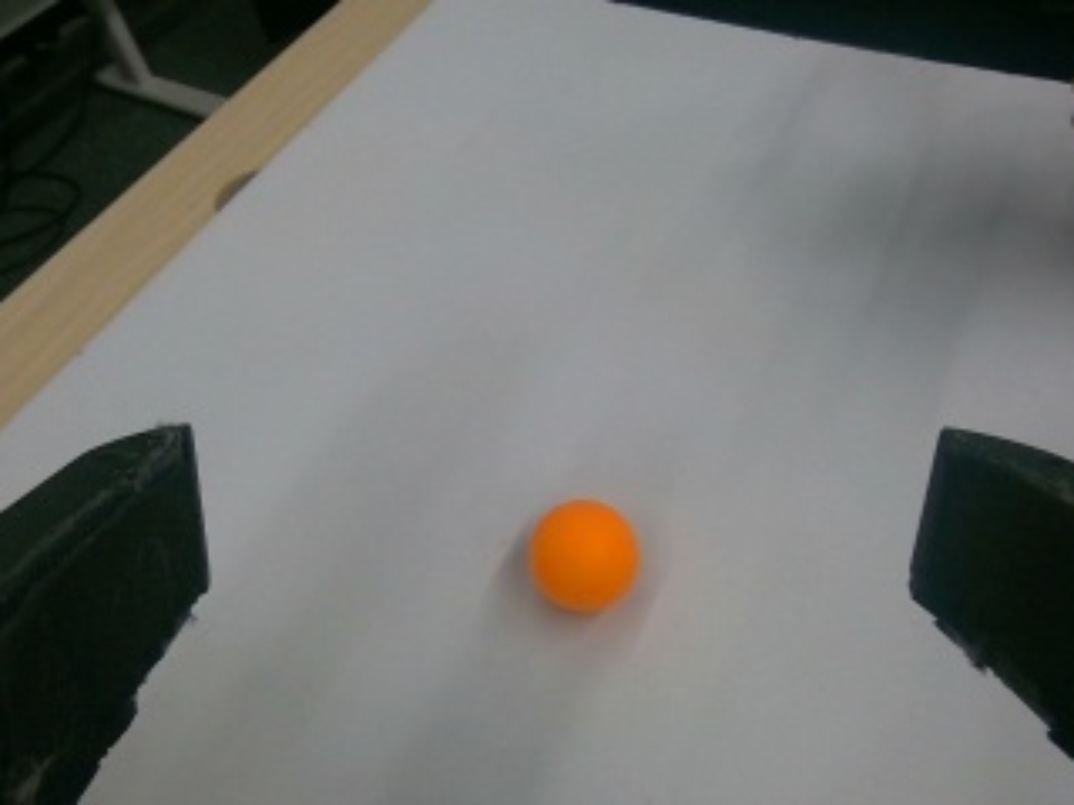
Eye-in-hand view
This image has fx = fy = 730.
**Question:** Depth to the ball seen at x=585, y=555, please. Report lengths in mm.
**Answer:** Somewhere near 256 millimetres.

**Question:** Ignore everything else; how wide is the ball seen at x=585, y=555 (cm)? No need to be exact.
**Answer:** It measures about 4 centimetres.

